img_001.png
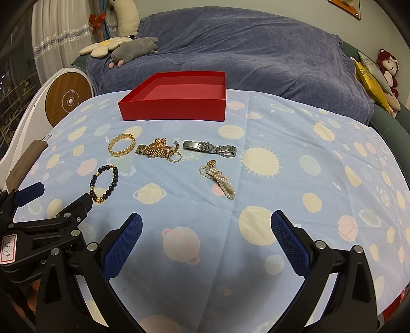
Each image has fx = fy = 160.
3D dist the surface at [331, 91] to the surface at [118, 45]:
1.569 m
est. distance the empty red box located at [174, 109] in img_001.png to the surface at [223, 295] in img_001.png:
0.316 m
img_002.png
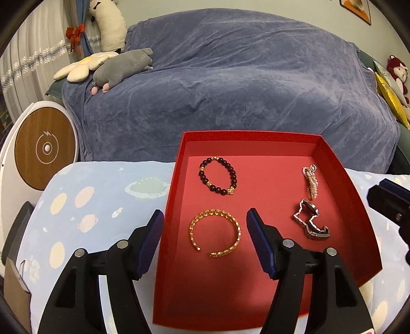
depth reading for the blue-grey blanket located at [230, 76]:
0.607 m
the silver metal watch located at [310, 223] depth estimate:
0.161 m
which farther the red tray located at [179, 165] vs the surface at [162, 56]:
The surface at [162, 56]
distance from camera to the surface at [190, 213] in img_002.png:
0.195 m
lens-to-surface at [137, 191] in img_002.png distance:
0.221 m
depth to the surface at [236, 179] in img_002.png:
0.229 m
